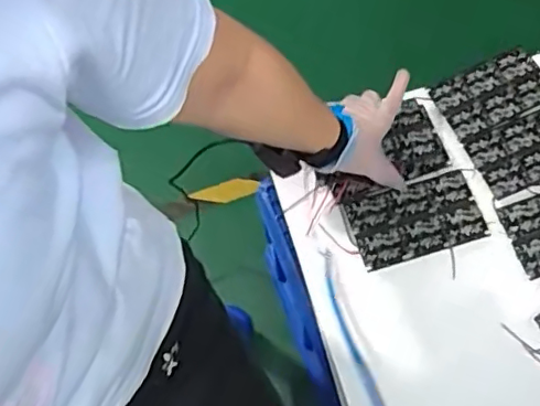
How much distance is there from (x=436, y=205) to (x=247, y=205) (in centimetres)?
51.1

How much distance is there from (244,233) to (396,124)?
47.9 cm

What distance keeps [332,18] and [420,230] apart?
1497mm

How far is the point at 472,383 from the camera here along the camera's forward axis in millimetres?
673

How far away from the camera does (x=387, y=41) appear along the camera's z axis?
2078mm

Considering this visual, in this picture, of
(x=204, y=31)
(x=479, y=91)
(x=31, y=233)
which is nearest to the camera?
(x=31, y=233)

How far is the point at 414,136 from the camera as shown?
744 mm

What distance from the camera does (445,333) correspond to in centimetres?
69.9

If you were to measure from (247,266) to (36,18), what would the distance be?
94.3 centimetres

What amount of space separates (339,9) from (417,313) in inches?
61.24

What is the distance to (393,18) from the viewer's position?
6.830ft

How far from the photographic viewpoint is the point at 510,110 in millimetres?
781

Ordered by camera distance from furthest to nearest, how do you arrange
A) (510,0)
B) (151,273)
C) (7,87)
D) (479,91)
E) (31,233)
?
(510,0) → (479,91) → (151,273) → (31,233) → (7,87)

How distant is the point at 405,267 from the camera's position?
0.722 meters

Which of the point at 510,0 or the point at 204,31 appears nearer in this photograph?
the point at 204,31

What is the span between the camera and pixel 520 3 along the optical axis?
1864 mm

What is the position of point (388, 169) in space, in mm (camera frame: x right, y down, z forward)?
(141, -40, 733)

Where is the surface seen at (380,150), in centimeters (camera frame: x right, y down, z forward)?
(13.0, -6.1, 71.7)

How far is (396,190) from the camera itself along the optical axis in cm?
74.6

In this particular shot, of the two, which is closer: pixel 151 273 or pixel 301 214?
pixel 151 273

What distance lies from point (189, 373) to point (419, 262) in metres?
0.323

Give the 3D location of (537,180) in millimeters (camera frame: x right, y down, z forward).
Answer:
(329, -28, 742)

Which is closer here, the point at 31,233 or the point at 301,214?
the point at 31,233
